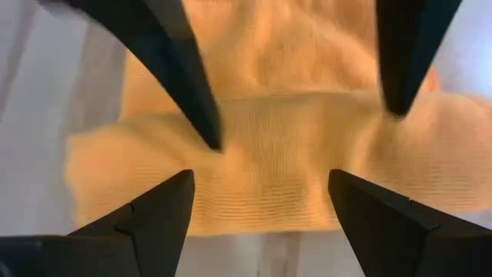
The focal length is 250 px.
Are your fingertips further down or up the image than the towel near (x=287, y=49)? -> down
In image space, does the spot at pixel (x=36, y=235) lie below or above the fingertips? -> below
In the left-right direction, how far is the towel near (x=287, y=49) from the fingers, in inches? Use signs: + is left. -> -0.6
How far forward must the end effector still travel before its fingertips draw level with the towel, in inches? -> 2.8
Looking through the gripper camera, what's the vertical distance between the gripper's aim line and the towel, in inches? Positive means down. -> -2.1
